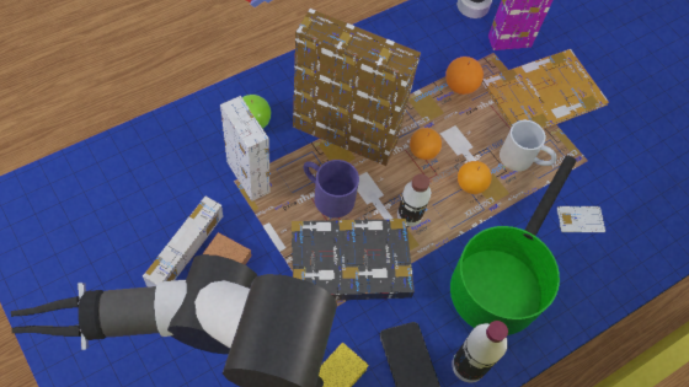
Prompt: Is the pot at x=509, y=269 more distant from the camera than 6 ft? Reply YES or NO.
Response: NO

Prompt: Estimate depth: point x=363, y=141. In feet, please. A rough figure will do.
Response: 5 ft

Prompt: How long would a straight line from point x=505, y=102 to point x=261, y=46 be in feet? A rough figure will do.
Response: 4 ft

